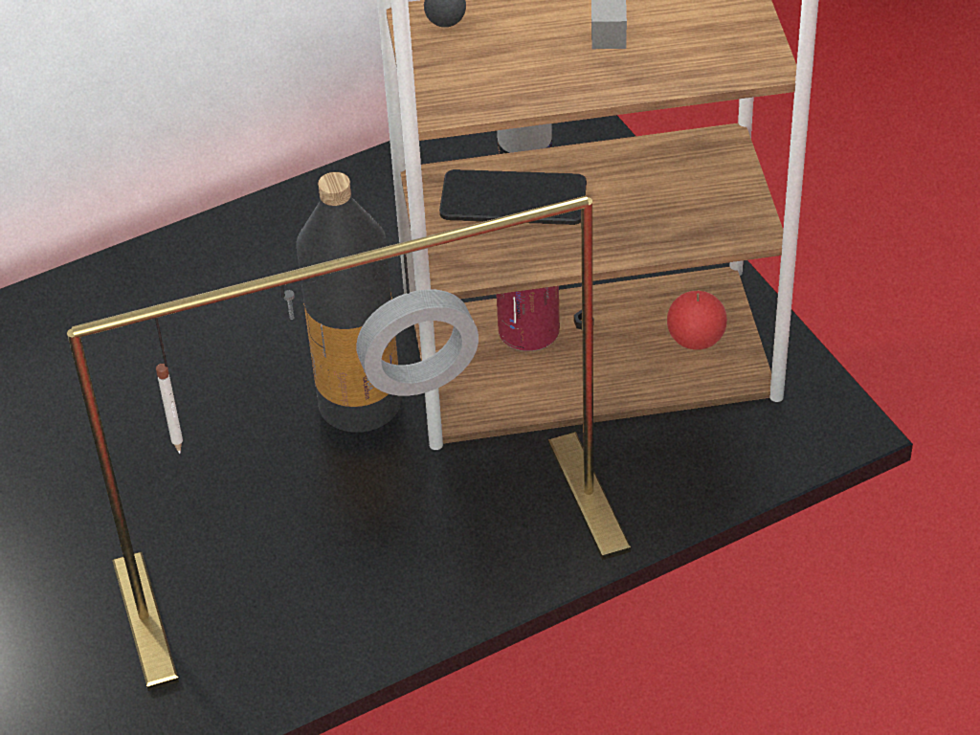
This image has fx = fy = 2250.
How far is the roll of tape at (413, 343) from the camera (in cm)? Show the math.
True size ≈ 10.5 cm
Edges: (364, 368), (470, 315)
Size in the image = √((470 - 364)² + (368 - 315)²) = 119 px
Depth = focal length · true size / size in the image = 2250 · 10.5 / 119 = 198.5 cm
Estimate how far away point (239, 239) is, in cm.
254.2
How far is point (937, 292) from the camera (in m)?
3.384
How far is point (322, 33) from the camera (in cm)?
260.2
